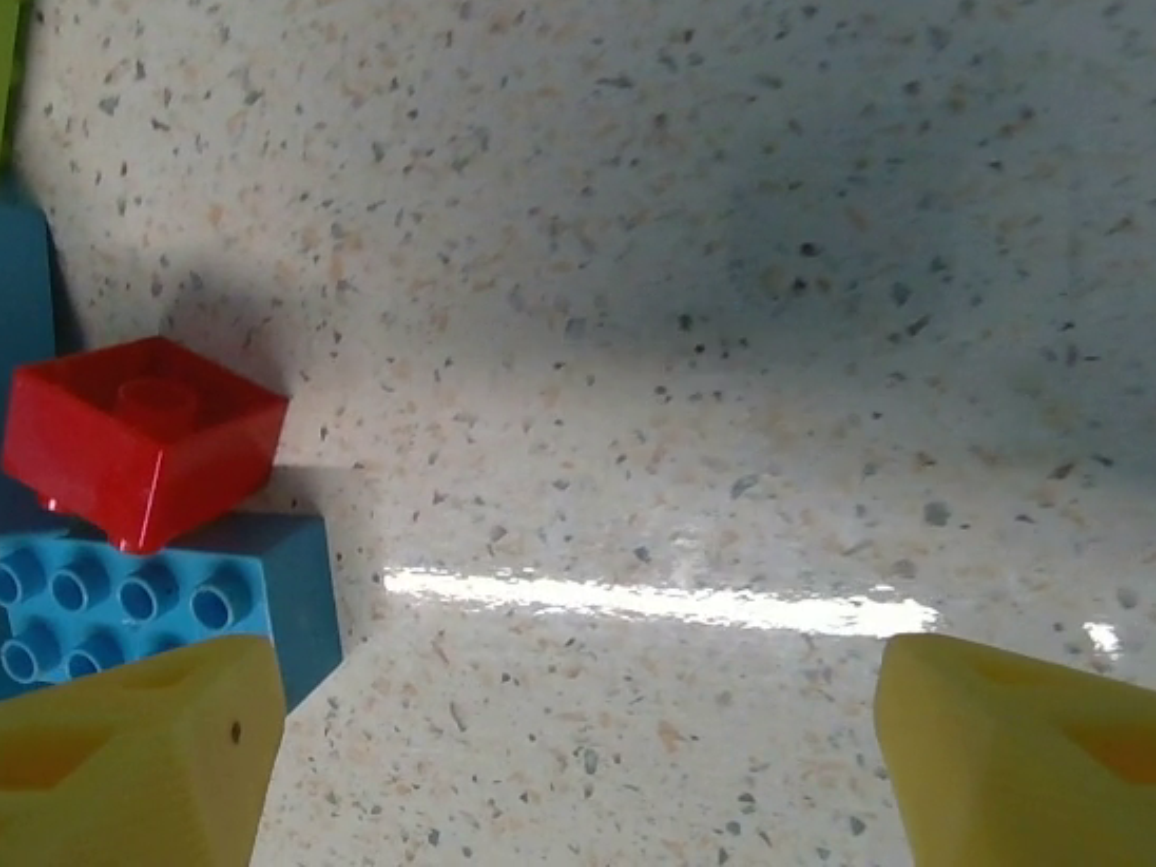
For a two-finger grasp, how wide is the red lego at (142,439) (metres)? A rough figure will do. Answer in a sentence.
In reality, the red lego at (142,439) is 0.04 m wide.
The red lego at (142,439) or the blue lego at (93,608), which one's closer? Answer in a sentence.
Looking at the blue lego at (93,608) and the red lego at (142,439), the camera sits closer to the red lego.
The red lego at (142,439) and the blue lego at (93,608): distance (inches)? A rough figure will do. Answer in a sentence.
The estimated distance from the blue lego at (93,608) to the red lego at (142,439) is 2 in.
